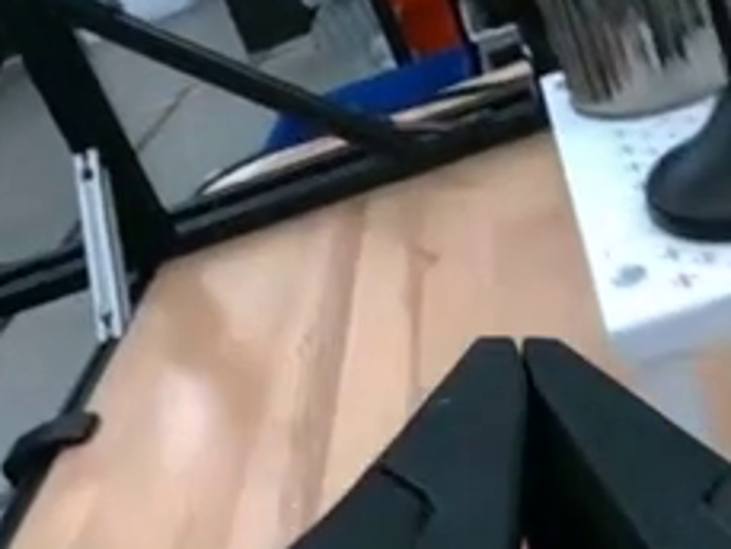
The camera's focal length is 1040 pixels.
1. If I'm looking through this camera, how far away is the spot at pixel [493, 381], in centimeters?
9.3
2. Which sits in front relative to the camera, the spot at pixel [11, 435] or the spot at pixel [585, 161]?
spot at pixel [585, 161]
3. Which has the lower depth value, the spot at pixel [49, 33] or the spot at pixel [260, 483]?
spot at pixel [260, 483]
4. Between the spot at pixel [116, 537] and the spot at pixel [410, 263], what's closest to the camera?
spot at pixel [116, 537]
5. In three-dimensional space, how far apart are the spot at pixel [11, 435] and the spot at pixel [493, 381], in centimeters?
273.7
6. Estimate, in the real 3D scene, the distance from the spot at pixel [49, 33] to the spot at pixel [260, 483]. Measure in centimeters.
41.1
